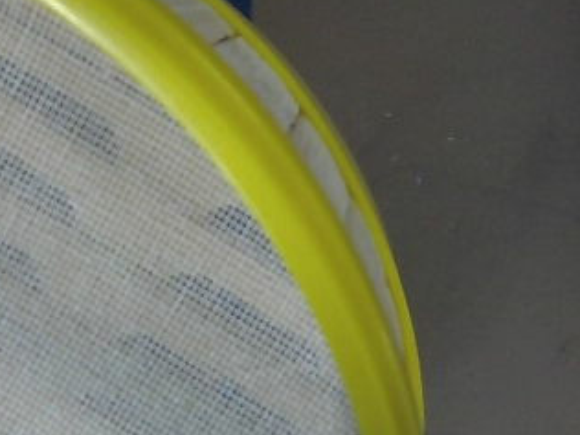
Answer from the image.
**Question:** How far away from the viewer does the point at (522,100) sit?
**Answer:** 29.9 cm

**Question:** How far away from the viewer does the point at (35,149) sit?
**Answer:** 15.8 cm

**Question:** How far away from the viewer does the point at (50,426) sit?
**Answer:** 17.3 cm

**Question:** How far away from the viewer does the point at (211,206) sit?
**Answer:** 15.4 cm

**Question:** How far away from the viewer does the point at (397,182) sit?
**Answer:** 30.7 cm

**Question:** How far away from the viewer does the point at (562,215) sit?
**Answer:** 30.7 cm

